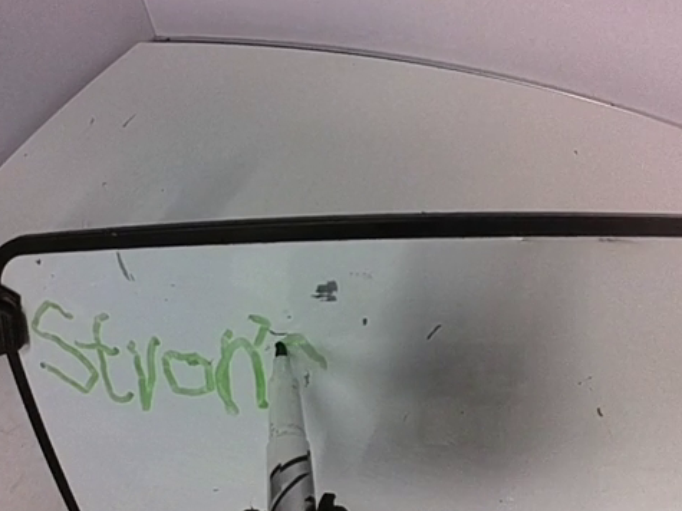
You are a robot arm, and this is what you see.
Comparing how far the spot at pixel (197, 504) and the spot at pixel (171, 282) are from the camera, the farther is the spot at pixel (197, 504).
Comparing how far the spot at pixel (623, 164) and the spot at pixel (369, 259) are from the camera, the farther is the spot at pixel (623, 164).
In camera coordinates, the spot at pixel (198, 340) has a depth of fourteen centimetres.
From the lens, the spot at pixel (530, 477) is about fifteen centimetres away.
The Euclidean distance from the spot at pixel (198, 340) to the spot at pixel (369, 259) measures six centimetres.
